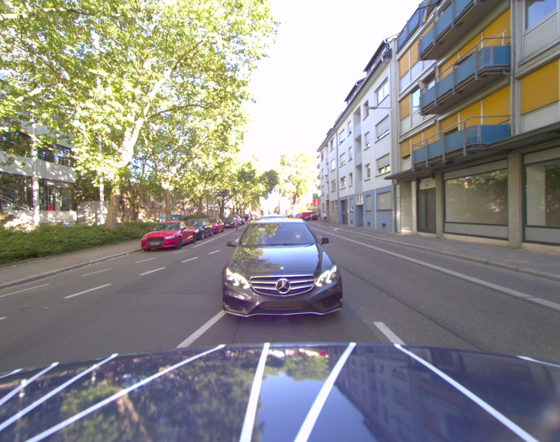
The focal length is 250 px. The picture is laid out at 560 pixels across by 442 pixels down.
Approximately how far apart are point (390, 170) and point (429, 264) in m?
12.2

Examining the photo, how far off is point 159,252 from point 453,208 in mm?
14893

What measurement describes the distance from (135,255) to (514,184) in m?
15.6

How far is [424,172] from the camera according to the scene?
13.8 metres

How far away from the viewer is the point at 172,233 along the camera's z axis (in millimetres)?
12284

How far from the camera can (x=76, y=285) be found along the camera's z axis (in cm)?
660

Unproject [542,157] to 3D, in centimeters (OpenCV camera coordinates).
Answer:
(839, -204, 855)

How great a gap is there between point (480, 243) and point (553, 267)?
3892 mm

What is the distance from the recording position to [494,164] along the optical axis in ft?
33.7

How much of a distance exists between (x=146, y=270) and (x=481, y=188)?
51.3ft

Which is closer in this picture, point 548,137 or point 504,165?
point 548,137

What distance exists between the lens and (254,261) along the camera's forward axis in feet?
13.7

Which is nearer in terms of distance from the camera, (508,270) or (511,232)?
(508,270)

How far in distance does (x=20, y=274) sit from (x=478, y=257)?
1485cm

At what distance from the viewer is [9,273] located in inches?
298

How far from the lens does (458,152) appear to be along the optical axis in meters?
10.1

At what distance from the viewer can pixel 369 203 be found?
2311 cm

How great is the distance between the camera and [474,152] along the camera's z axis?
938 cm

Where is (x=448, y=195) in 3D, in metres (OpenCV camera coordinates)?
(8.41, -1.29, 13.20)

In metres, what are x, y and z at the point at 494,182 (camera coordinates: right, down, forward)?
(10.69, -1.93, 13.26)

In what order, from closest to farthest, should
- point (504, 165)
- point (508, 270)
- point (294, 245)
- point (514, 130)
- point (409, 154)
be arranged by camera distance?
1. point (294, 245)
2. point (508, 270)
3. point (514, 130)
4. point (504, 165)
5. point (409, 154)

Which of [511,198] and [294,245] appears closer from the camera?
[294,245]

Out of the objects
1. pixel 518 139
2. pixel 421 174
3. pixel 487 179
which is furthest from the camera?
pixel 421 174
